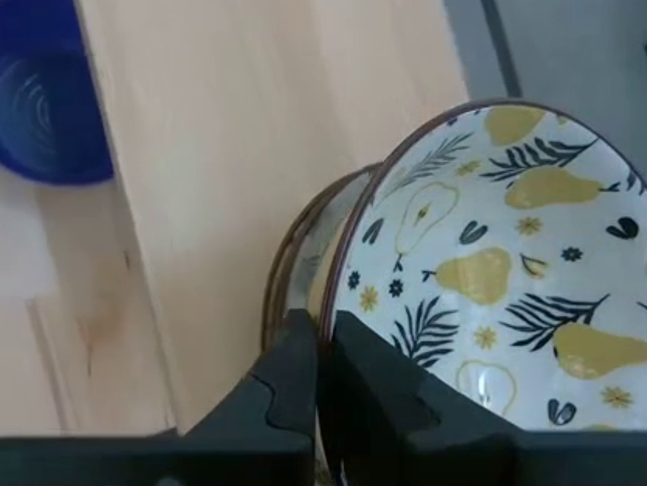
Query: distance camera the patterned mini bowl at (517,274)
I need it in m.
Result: 0.165m
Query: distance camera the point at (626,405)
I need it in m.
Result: 0.156m
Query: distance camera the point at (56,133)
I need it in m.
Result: 0.304m
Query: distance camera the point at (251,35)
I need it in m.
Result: 0.217m
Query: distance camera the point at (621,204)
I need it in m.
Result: 0.157m
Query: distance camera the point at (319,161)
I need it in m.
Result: 0.225m
